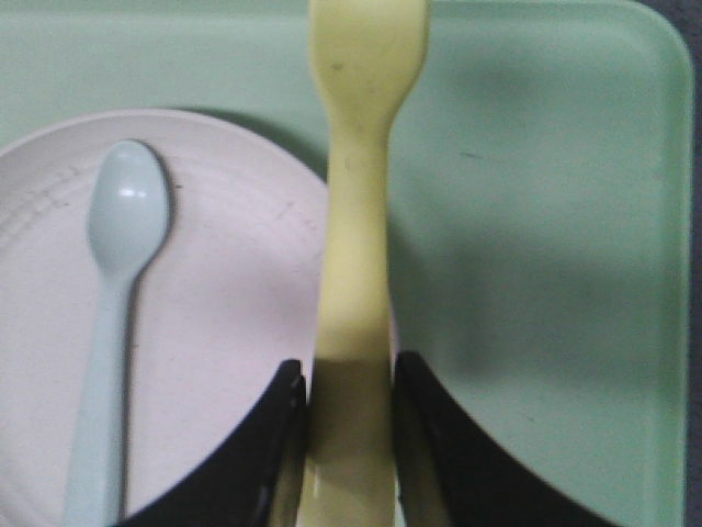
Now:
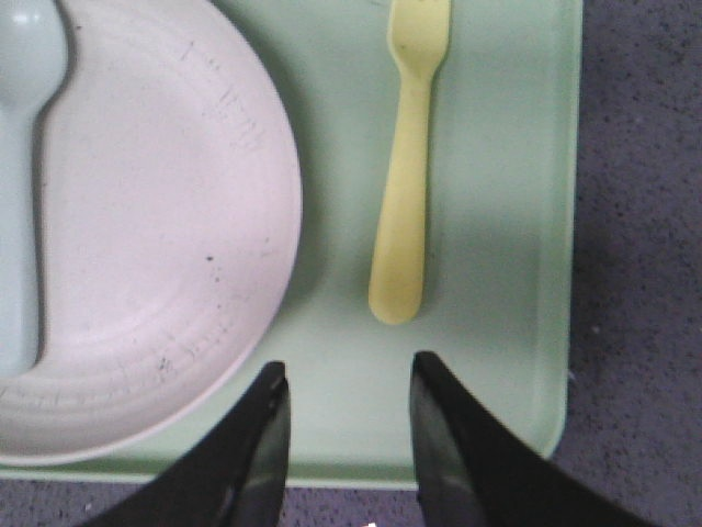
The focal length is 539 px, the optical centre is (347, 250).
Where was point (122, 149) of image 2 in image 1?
[214, 309]
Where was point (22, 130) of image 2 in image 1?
[118, 291]
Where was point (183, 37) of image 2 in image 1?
[281, 199]
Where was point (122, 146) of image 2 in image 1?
[214, 306]
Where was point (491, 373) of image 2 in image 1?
out of view
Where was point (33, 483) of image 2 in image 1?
out of view
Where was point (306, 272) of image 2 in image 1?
hidden
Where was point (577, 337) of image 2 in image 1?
out of view
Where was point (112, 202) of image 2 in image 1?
[202, 364]
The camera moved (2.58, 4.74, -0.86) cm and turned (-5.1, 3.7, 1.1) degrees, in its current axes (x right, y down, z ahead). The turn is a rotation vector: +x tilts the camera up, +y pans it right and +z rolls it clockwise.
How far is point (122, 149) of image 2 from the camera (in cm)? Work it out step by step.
In image 1: (214, 309)
Lens distortion: small
Without the rotation = (214, 309) rotated by (5.1, -3.7, -1.1) degrees = (178, 264)
Shift in y = 264 − 149 = 115 px
Pixels from centre = 264 − 250 = 14 px
Depth = (focal length × move down − pixels from centre × move ahead) ÷ shift = (539 × 4.74 − 14 × (-0.86)) ÷ 115 = (2554.86 − (-12.04)) ÷ 115 = 2566.9 ÷ 115 = 22.3 cm
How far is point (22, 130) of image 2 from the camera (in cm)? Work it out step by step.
In image 1: (118, 291)
Lens distortion: small
Without the rotation = (118, 291) rotated by (5.1, -3.7, -1.1) degrees = (77, 248)
Shift in y = 248 − 130 = 118 px
Pixels from centre = 248 − 250 = -2 px
Depth = (focal length × move down − pixels from centre × move ahead) ÷ shift = (539 × 4.74 − (-2) × (-0.86)) ÷ 118 = (2554.86 − 1.72) ÷ 118 = 2553.14 ÷ 118 = 21.6 cm
